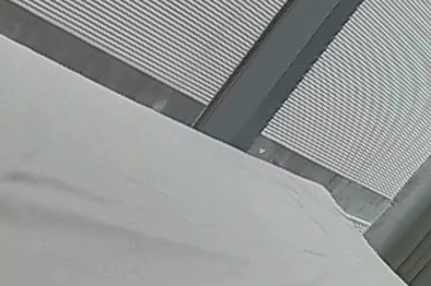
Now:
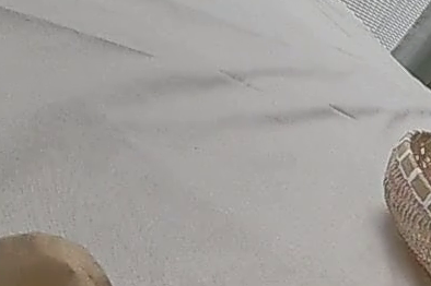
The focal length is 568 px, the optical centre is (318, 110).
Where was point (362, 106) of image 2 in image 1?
out of view
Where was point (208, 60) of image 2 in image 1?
out of view
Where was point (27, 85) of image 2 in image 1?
out of view
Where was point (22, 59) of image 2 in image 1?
out of view
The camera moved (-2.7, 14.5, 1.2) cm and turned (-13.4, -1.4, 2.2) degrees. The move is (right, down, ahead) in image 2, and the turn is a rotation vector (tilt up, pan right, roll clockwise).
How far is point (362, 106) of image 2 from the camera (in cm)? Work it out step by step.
In image 1: out of view, so can't triangulate
Estimated depth ≈ 91.5 cm
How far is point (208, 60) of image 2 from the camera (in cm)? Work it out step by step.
In image 1: out of view, so can't triangulate
Estimated depth ≈ 66.4 cm
